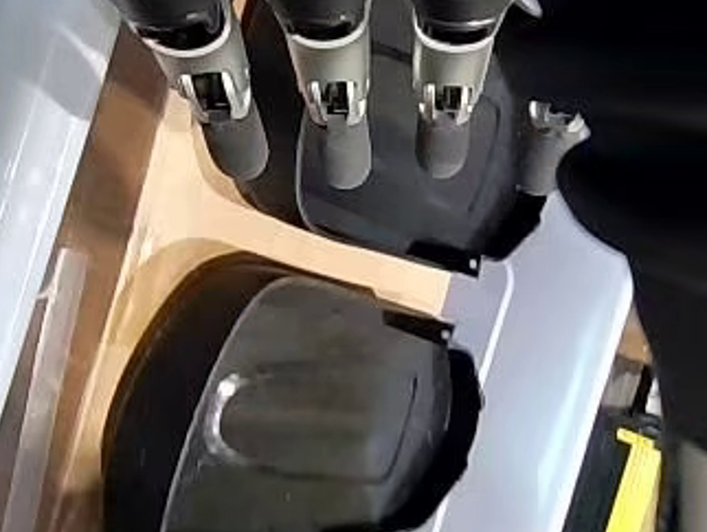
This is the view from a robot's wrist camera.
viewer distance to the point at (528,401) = 45.1 centimetres.
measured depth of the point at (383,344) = 36.0 centimetres.
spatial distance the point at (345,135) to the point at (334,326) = 16.5 centimetres.
